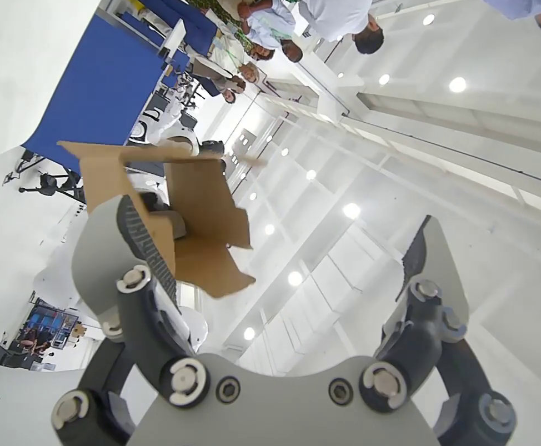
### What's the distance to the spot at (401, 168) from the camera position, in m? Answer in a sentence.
It's roughly 5.25 metres from the lens.

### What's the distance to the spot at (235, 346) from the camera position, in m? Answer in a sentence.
It's roughly 6.82 metres from the lens.

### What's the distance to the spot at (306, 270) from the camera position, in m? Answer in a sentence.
It's roughly 6.22 metres from the lens.

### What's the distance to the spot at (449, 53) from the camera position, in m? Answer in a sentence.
It's roughly 4.12 metres from the lens.

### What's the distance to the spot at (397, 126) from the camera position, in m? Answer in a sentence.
It's roughly 5.30 metres from the lens.

